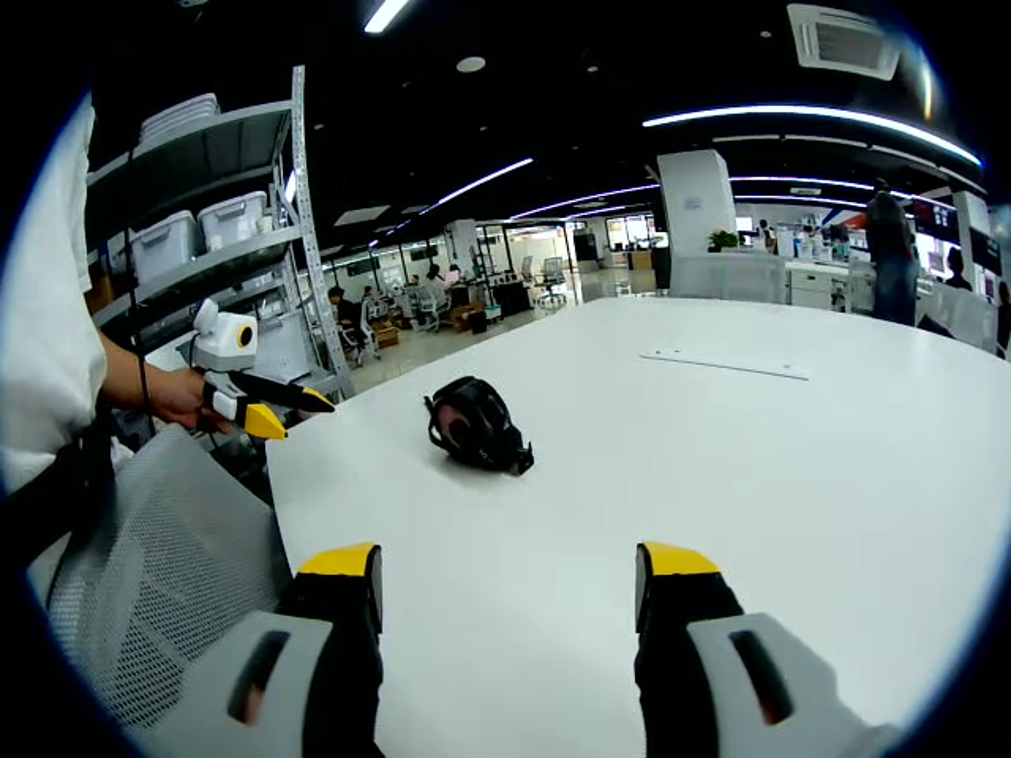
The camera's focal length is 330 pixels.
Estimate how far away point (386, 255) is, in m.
5.156
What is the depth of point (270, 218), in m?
0.818
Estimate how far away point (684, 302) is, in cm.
92.1
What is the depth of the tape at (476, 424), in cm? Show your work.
Actual size ≈ 9.6 cm
Edges: (446, 386), (498, 471)
Size in pixels = √((498 - 446)² + (471 - 386)²) = 100 px
Depth = focal length × actual size / size in pixels = 330 × 9.6 / 100 = 31.7 cm
